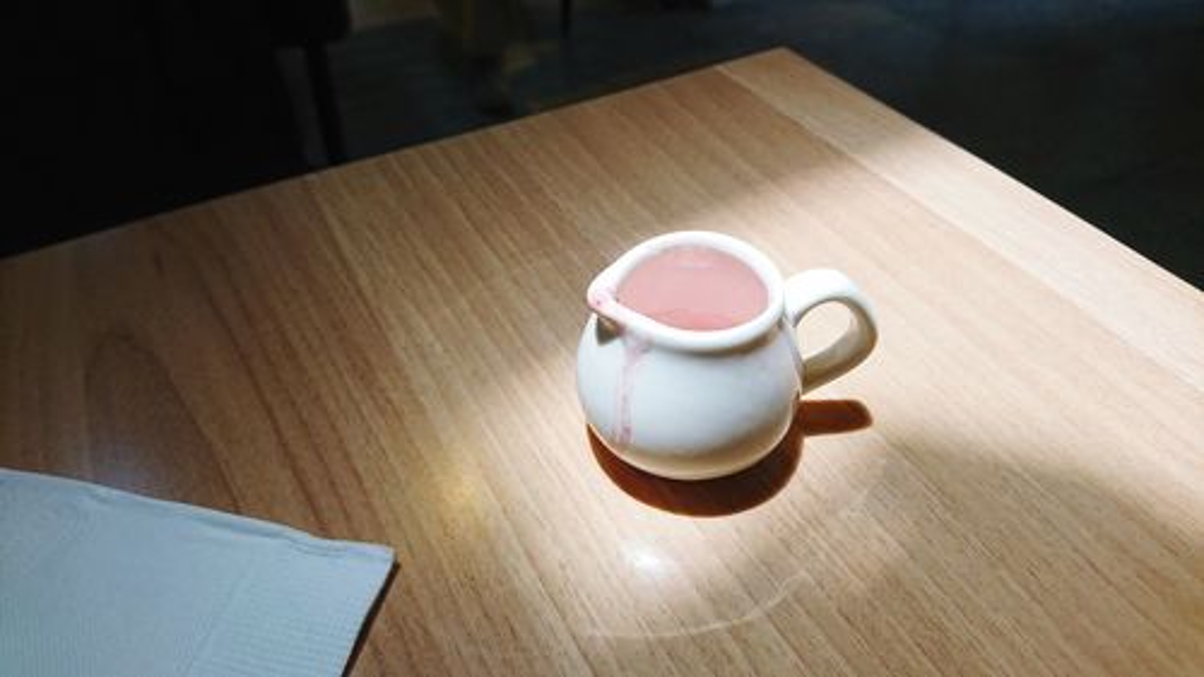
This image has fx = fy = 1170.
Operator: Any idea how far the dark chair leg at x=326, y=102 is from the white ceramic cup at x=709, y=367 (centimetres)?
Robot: 78.3
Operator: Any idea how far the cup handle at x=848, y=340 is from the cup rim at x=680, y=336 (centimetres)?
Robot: 8.6
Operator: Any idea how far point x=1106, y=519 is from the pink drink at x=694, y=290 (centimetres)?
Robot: 17.3
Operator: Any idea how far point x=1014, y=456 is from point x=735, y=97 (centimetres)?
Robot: 30.6
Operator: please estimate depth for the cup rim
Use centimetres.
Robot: 39.2
